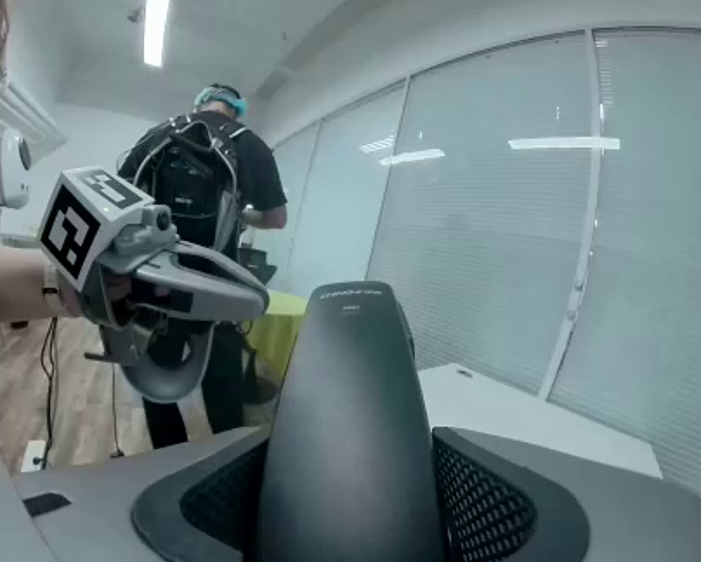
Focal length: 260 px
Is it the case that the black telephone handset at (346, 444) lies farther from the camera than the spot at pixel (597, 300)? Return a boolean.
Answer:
False
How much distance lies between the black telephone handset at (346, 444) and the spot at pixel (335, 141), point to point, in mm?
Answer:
2352 millimetres
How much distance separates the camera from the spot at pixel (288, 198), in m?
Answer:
2.612 metres
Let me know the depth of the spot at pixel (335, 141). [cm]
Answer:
207.9 centimetres
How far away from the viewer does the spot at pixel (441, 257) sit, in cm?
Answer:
119.8 centimetres
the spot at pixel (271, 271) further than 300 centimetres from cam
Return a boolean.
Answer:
False
